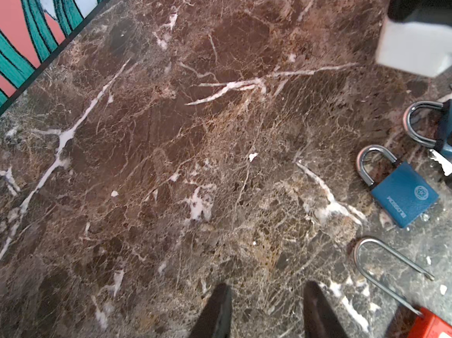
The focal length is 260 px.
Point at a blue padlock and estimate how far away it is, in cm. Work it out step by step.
Location: (403, 194)
Endpoints: (374, 197), (409, 165)
Size in the image = √((409 − 374)² + (197 − 165)²) = 47 px
Physical size ≈ 3.7 cm
Depth = focal length × physical size / size in the image = 260 × 3.7 / 47 = 20.5 cm
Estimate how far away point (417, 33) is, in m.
0.094
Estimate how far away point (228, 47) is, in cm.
27.4
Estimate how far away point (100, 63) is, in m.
0.292
